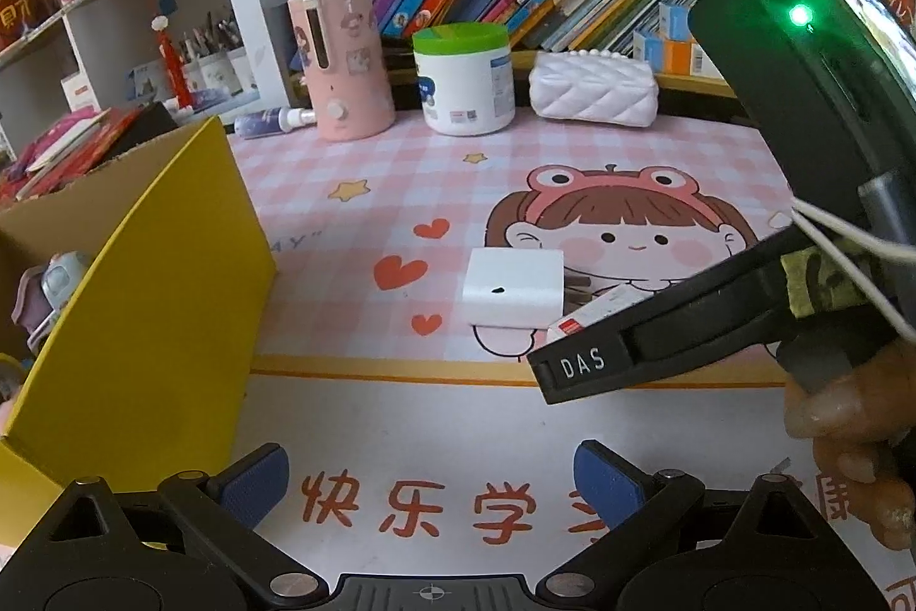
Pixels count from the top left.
**Question:** Which side of the toy car, left or right, should a spoon go if it must sit between the toy car and the green-lidded white jar in the picture?
**Answer:** Right.

**Question:** If the charger were tagged 'small' and the pink bottle at 341,69 tagged 'large', would the tags be wrong?
**Answer:** No.

**Question:** If this scene were split into depth-ordered layers for compositing, would the layer for the white quilted pouch sit below the layer for the toy car?
**Answer:** Yes.

**Question:** Suppose the pink bottle at 341,69 and the charger traded spots. Would the pink bottle at 341,69 then be farther from the camera than the charger?
**Answer:** No.

**Question:** If a banner gradually covered the image from the bottom up, which of the charger or the white quilted pouch would be hidden first?
**Answer:** The charger.

**Question:** In image pixels, stepping by dx = x of the pink bottle at 341,69 minus x of the white quilted pouch moves you which way, right or left?
**Answer:** Left.

